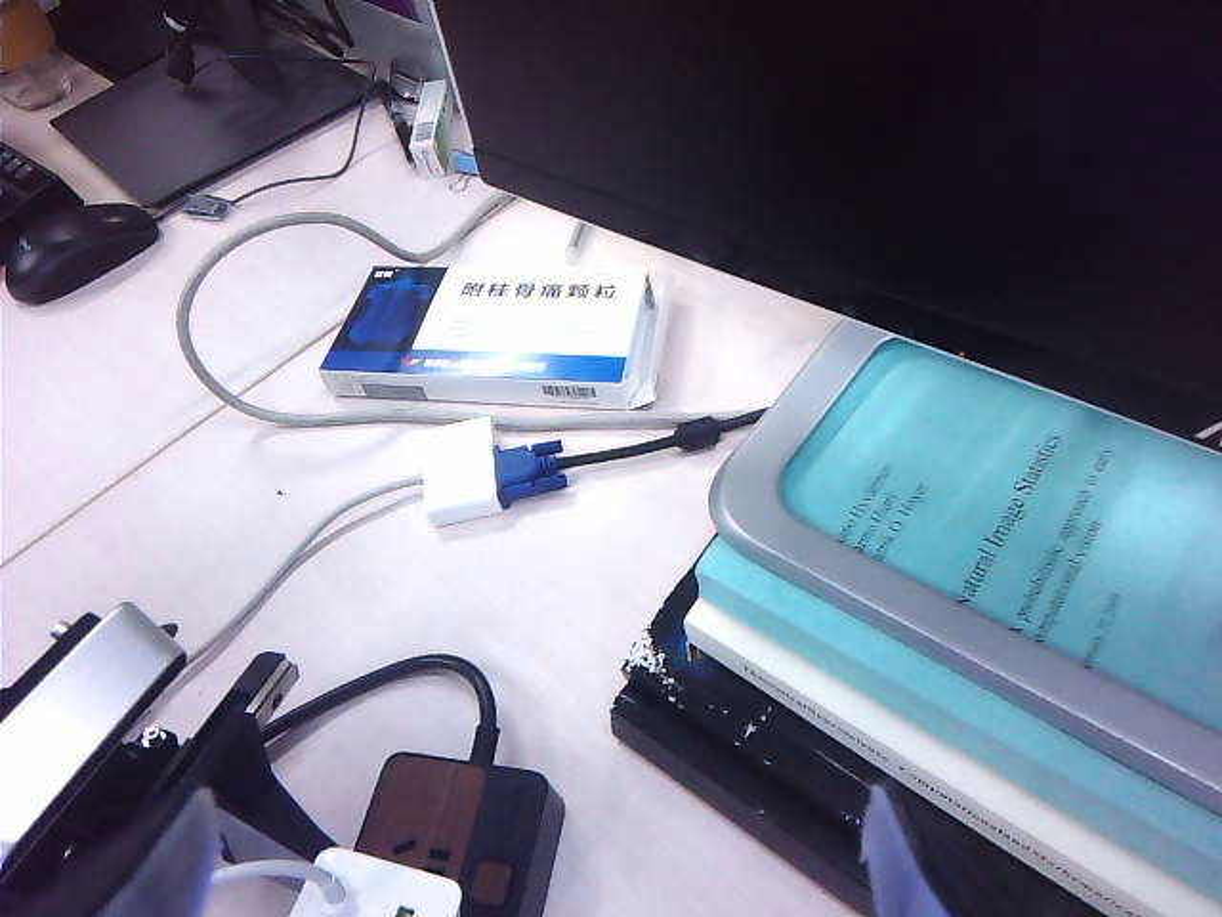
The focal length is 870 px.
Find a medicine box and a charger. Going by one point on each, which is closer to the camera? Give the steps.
Medicine box: pixel (495, 339), depth ≈ 52.5 cm
Charger: pixel (392, 887), depth ≈ 25.5 cm
Compare the depths: 25.5 < 52.5
Closer to the camera: charger
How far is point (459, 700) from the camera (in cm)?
40.9
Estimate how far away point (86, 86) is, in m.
0.866
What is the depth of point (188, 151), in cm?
74.0
